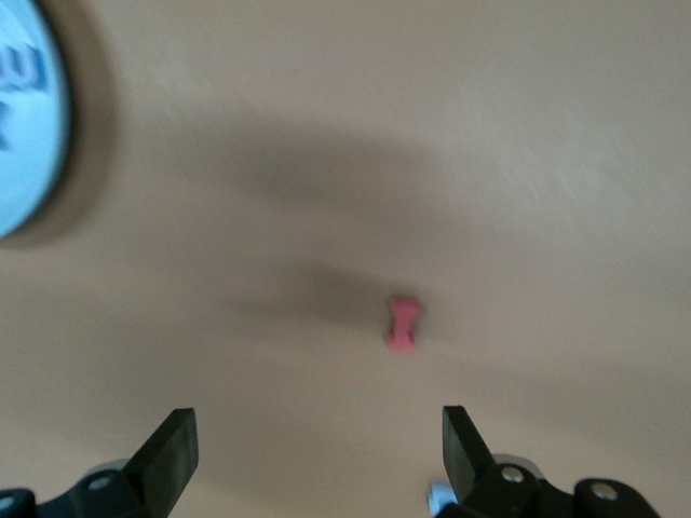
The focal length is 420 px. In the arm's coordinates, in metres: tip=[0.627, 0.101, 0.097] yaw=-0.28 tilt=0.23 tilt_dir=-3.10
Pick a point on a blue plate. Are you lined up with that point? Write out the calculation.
Blue plate: pixel (35, 96)
Spot straight below the gripper: (363, 327)
Error right in the picture ~ -0.207 m
Error up in the picture ~ 0.147 m
Picture right, in the arm's axes = (cos(yaw), sin(yaw)) = (cos(-0.28), sin(-0.28)) = (0.961, -0.276)
Picture up, in the arm's axes = (-sin(yaw), cos(yaw)) = (0.276, 0.961)
Move = error right * picture right + error up * picture up = -0.207 * (0.961, -0.276) + 0.147 * (0.276, 0.961) = (-0.158, 0.198) m
Target = tip + move = (0.627, 0.101) + (-0.158, 0.198) = (0.469, 0.299) m
Distance to move = sqrt((-0.158)**2 + 0.198**2) = 0.253 m
Lined up (within 0.02 m)? 0.253 >= 0.02, so no
